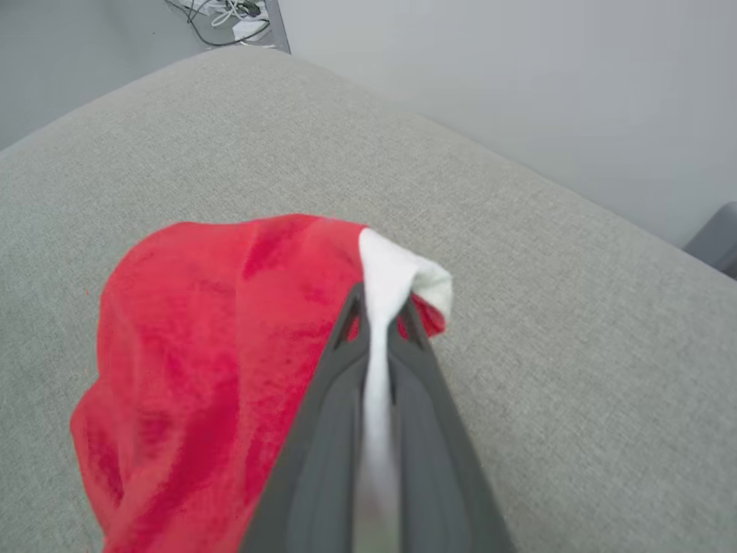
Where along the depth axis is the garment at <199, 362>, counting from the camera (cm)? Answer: 13.9
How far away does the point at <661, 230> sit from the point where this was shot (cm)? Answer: 47.1
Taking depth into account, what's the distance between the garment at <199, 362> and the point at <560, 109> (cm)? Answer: 53.6
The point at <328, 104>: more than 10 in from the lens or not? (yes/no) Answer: Yes
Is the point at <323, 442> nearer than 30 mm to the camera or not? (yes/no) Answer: No
